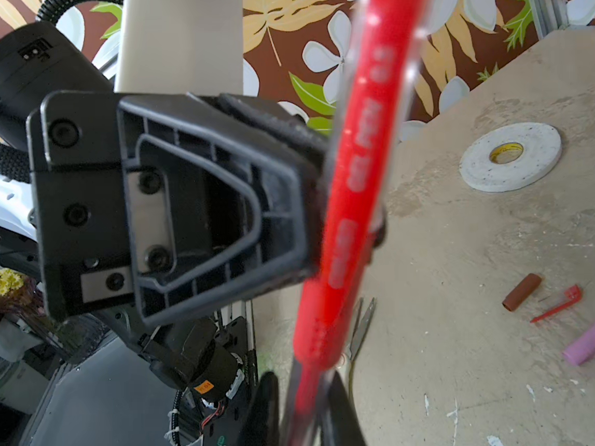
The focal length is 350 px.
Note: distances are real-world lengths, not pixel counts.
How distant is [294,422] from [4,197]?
0.297 m

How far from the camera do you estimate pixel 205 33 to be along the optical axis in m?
0.124

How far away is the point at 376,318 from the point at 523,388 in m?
0.164

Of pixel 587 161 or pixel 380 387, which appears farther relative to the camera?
pixel 587 161

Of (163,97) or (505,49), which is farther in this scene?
(505,49)

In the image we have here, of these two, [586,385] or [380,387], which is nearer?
[586,385]

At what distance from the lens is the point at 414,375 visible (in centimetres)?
37.3

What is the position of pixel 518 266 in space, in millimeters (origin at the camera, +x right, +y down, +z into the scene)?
(235, 41, 380)

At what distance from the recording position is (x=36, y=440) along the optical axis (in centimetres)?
72.9

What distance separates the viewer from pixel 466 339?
364 mm

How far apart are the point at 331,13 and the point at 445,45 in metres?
0.233

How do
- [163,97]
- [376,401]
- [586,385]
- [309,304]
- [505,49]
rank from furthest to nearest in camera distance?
[505,49] > [376,401] > [586,385] > [163,97] > [309,304]

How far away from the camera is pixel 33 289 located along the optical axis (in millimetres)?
788

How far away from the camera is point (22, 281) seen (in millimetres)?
744

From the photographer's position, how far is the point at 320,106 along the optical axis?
655 millimetres

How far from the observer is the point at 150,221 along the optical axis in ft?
0.347

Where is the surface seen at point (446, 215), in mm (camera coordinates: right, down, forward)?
(204, -11, 481)

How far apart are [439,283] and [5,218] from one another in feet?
1.416

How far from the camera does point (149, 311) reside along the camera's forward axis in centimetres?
10.6

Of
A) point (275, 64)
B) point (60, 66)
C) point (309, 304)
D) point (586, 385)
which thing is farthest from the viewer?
point (275, 64)

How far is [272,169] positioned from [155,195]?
0.060 m

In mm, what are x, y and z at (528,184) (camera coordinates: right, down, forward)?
(287, -46, 436)

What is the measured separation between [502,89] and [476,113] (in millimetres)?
62
